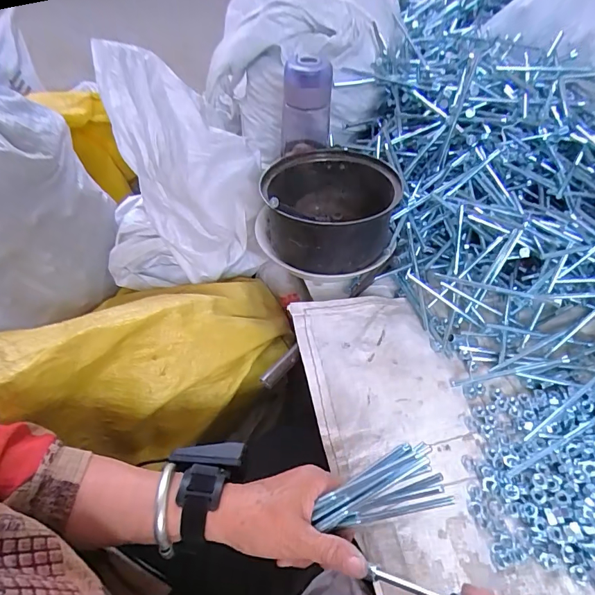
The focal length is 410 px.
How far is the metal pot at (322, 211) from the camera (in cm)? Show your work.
Endpoints: (259, 194), (402, 194)
Actual span ≈ 18.5 cm
Span in pixels = 402 − 259 = 143 px
Depth = focal length × actual span ÷ span in pixels = 410 × 18.5 ÷ 143 = 53.0 cm
